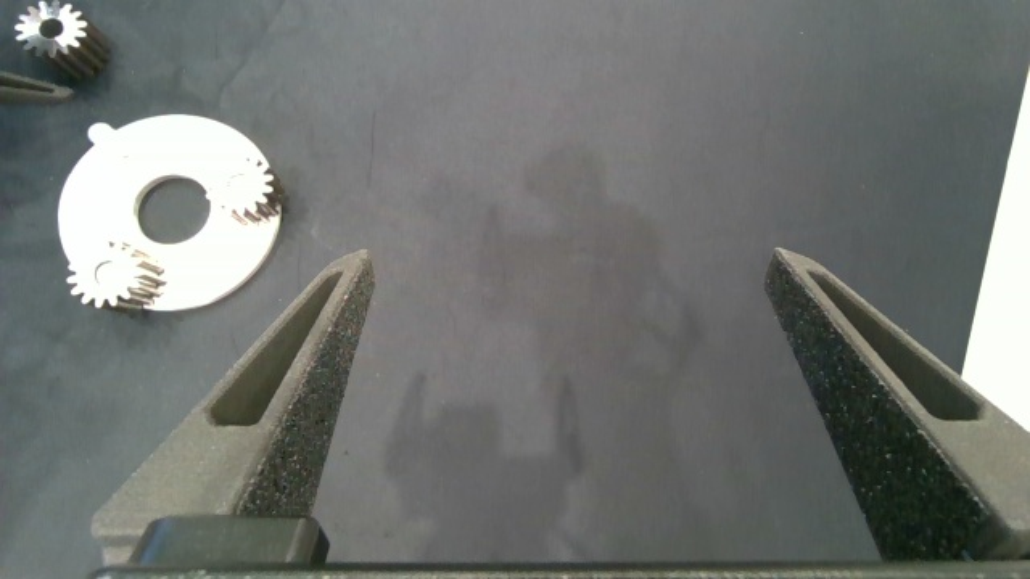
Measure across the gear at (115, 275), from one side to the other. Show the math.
True size: about 4.0 cm
Edges: (115, 245), (115, 307)
Apparent size = 307 - 245 = 62 px
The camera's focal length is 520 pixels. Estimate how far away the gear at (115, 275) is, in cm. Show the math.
Depth = focal length * true size / apparent size = 520 * 4.0 / 62 = 33.5 cm
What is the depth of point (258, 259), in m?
0.36
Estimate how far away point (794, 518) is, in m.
0.37
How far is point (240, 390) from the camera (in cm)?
8.6
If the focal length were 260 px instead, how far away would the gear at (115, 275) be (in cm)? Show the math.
Depth = focal length * true size / apparent size = 260 * 4.0 / 62 = 16.8 cm
